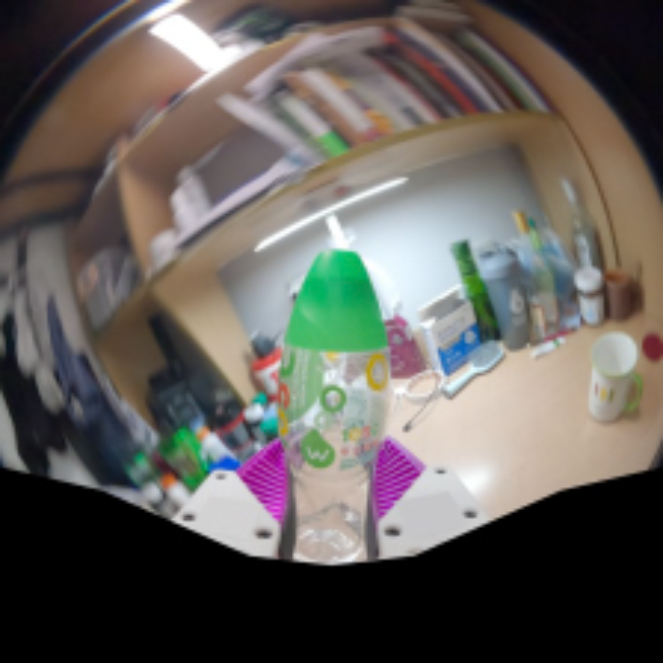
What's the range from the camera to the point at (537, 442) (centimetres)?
24.2 centimetres
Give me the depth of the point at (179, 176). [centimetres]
46.8 centimetres
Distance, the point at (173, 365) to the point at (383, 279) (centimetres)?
59.5 centimetres
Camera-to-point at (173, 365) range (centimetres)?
62.4 centimetres
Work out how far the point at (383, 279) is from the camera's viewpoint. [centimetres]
49.9 centimetres
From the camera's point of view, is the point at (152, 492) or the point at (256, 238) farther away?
the point at (256, 238)
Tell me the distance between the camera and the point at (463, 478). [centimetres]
27.3 centimetres
